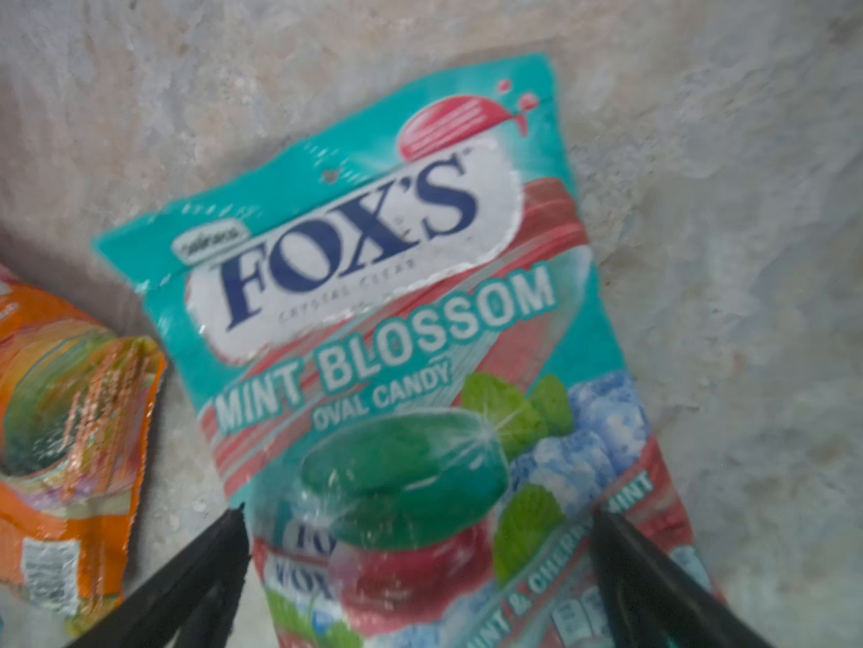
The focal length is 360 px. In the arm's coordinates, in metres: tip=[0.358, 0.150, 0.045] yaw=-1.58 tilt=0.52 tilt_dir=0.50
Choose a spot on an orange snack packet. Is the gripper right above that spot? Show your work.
Orange snack packet: at (43, 387)
Where the gripper would land: (441, 480)
Gap right in the image: about -0.134 m
Gap up in the image: about 0.030 m
Image right, in the arm's axes = (cos(yaw), sin(yaw)) = (cos(-1.58), sin(-1.58)) = (-0.009, -1.000)
Image up, in the arm's axes = (-sin(yaw), cos(yaw)) = (1.000, -0.009)
Move = gap right * image right + gap up * image up = -0.134 * (-0.009, -1.000) + 0.030 * (1.000, -0.009) = (0.031, 0.134) m
Goal = tip + move = (0.358, 0.150) + (0.031, 0.134) = (0.389, 0.284) m
Length of the move = sqrt(0.031^2 + 0.134^2) = 0.138 m
Lined up (within 0.02 m)? 0.138 >= 0.02, so no
